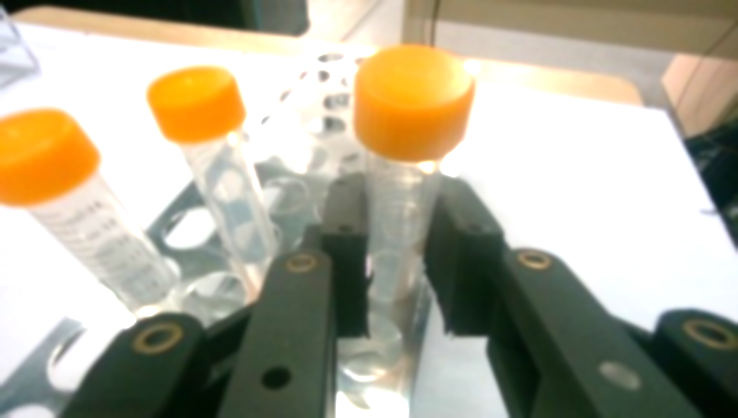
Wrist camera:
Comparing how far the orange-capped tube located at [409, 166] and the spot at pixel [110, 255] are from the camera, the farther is the spot at pixel [110, 255].
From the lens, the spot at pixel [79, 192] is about 8.2cm away.
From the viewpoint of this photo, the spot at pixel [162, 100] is 8.5cm away.
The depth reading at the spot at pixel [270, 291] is 6.3cm.
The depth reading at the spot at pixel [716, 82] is 120.0cm.
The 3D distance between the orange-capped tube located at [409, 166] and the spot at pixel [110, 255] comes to 8.3cm.
